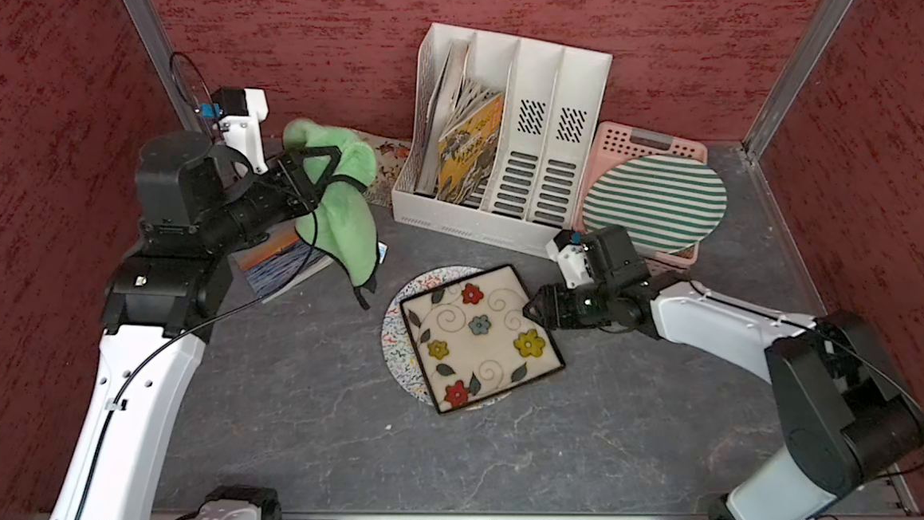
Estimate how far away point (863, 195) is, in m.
0.954
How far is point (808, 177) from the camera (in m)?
1.090
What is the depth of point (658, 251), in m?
0.975
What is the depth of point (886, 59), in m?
0.899
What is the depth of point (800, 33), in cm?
106.3
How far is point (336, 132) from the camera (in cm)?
66.3
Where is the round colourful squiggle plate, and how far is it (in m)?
(401, 353), 0.925 m
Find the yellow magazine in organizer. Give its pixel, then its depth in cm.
(464, 153), 101.1 cm
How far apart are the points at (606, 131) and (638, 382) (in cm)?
49.5
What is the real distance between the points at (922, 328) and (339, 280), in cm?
90.3
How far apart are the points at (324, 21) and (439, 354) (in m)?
0.620
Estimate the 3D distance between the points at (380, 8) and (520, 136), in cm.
37.6
